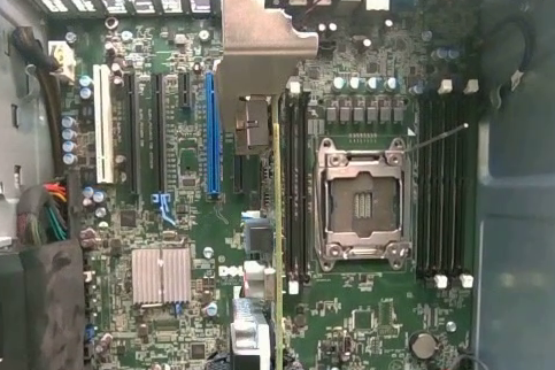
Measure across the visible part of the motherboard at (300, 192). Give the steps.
True span ≈ 31.1 cm
Opposite edges: (74, 211), (474, 178)
Apparent span = √((474 − 74)² + (211 − 178)²) = 401 px
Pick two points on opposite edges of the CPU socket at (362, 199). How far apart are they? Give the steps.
True span ≈ 8.4 cm
Opposite edges: (362, 151), (362, 259)
Apparent span = 259 − 151 = 108 px
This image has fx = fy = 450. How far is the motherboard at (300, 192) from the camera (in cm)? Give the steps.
Depth = focal length × true span ÷ apparent span = 450 × 31.1 ÷ 401 = 34.9 cm
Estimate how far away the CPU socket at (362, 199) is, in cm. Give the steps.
Depth = focal length × true span ÷ apparent span = 450 × 8.4 ÷ 108 = 35.0 cm
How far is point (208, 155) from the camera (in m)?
0.346
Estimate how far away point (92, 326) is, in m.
0.355
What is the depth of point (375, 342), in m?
0.364
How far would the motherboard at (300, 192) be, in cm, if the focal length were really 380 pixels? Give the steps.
Depth = focal length × true span ÷ apparent span = 380 × 31.1 ÷ 401 = 29.5 cm
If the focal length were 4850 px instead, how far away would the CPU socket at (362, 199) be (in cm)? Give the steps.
Depth = focal length × true span ÷ apparent span = 4850 × 8.4 ÷ 108 = 377.2 cm
